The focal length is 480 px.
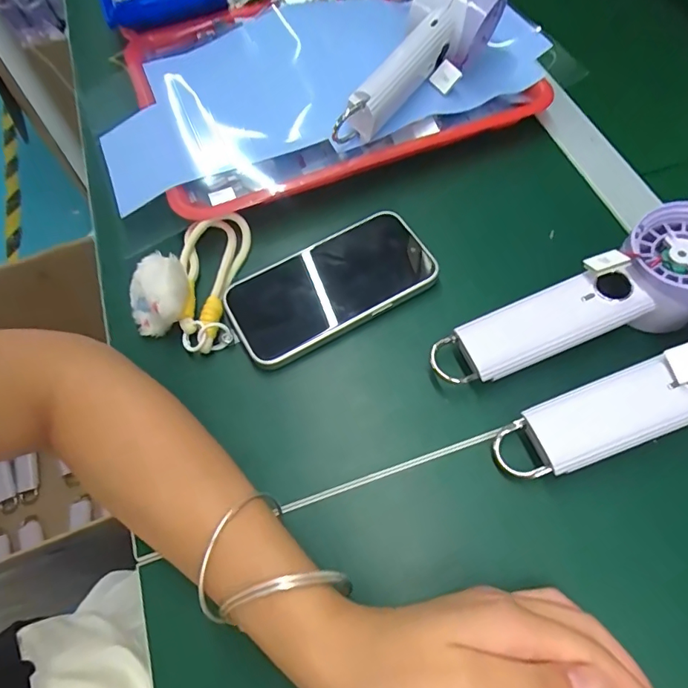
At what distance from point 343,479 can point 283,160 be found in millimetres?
260

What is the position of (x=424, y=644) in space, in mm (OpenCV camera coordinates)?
(32, 120, 193)

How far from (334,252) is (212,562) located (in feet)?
0.729

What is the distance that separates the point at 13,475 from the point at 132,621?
2.229 feet

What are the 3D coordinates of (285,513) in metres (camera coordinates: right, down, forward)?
(-0.035, 0.101, 0.287)

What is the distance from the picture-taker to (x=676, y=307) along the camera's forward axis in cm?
30.1

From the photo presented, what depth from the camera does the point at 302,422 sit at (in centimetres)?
31.4

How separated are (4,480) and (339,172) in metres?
0.905

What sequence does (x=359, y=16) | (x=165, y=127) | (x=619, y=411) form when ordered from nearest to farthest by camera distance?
(x=619, y=411), (x=165, y=127), (x=359, y=16)

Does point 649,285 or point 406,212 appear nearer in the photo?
point 649,285

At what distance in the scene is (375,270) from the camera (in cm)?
34.8

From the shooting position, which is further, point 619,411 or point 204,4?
point 204,4

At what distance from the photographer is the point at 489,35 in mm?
437

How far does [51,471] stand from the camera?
0.920m

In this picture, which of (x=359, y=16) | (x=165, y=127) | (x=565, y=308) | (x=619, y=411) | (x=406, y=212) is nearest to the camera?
(x=619, y=411)

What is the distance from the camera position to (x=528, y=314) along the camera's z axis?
307mm

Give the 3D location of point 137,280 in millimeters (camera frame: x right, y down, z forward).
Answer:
(-137, -42, 321)

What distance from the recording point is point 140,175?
1.592 ft

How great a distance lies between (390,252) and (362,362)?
3.34 inches

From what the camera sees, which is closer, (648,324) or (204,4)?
(648,324)

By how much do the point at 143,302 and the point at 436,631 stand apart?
25.9 cm

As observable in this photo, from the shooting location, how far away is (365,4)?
1.594 ft

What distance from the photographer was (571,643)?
0.201m
